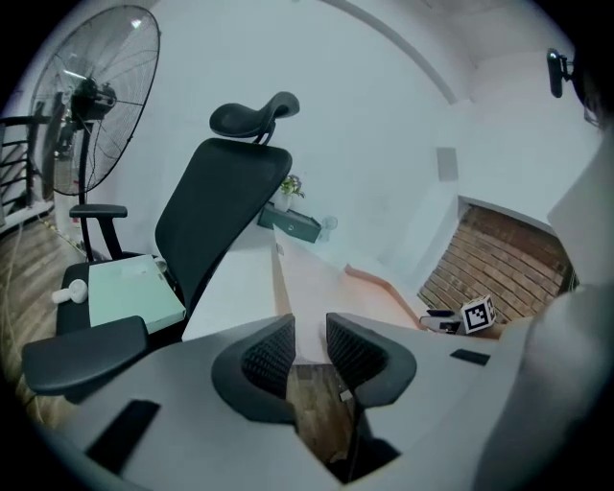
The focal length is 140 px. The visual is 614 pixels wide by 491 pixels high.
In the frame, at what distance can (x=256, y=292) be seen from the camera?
220 millimetres

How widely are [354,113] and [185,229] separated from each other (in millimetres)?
829

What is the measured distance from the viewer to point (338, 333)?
0.303 ft

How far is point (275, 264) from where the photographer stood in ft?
1.058

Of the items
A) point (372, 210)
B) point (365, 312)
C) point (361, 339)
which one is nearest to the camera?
point (361, 339)

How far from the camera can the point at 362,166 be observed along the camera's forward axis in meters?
0.641

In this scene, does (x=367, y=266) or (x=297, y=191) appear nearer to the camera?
(x=297, y=191)

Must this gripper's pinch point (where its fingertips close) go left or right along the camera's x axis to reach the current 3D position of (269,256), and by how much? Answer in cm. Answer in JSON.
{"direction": "left", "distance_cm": 10.0}

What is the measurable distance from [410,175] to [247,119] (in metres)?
0.870

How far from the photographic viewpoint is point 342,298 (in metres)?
0.304

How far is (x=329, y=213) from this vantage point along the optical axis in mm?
706

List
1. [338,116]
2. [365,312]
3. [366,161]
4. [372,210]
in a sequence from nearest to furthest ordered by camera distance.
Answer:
[365,312] → [338,116] → [366,161] → [372,210]

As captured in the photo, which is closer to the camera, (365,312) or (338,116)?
(365,312)

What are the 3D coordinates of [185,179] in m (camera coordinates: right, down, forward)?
(-0.444, -0.234, 0.412)

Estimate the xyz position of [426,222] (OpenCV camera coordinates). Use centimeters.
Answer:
(78.7, -14.4, 79.5)

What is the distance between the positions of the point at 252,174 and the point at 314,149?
1.367 ft

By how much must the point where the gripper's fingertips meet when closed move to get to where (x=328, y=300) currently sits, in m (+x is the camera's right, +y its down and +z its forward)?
(0.034, 0.060, 0.165)

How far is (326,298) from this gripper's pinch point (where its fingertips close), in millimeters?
178

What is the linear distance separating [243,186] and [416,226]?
1054 millimetres

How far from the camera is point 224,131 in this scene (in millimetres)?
337

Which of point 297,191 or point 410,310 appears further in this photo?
point 297,191

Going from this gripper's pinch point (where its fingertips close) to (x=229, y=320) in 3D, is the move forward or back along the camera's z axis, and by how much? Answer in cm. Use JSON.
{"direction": "forward", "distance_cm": 4.5}

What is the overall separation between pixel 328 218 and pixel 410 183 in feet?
1.910

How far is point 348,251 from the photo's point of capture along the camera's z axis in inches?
29.10

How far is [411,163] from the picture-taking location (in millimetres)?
675

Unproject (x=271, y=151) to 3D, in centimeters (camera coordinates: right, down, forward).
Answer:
(-7.9, -20.6, 28.8)

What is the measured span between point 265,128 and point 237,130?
0.115 meters
